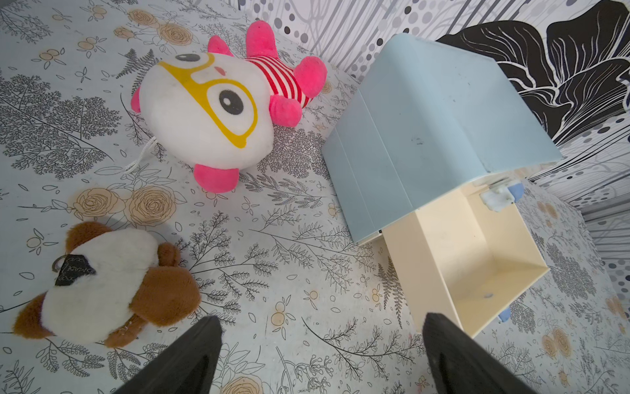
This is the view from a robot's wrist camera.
**Calculate the end-effector-frame translation, excluding approach, that aligns the gripper with the pale-blue mini chest at [427, 113].**
Jog 8 cm right and 7 cm up.

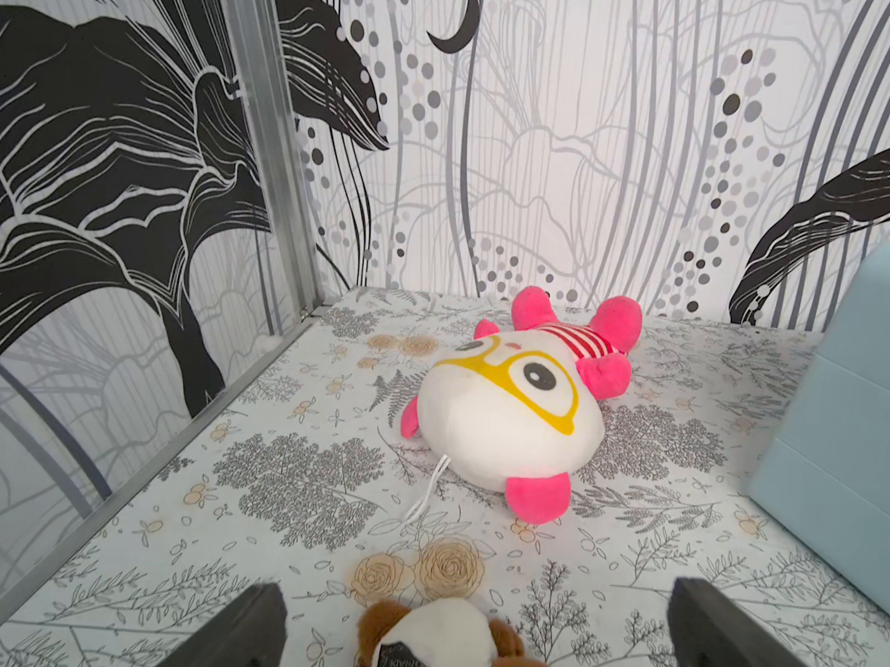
**Calculate the end-effector-frame translation, excluding approach, that aligns the gripper with the small brown-and-white plush at [434, 662].**
Jog 1 cm left and 9 cm down.

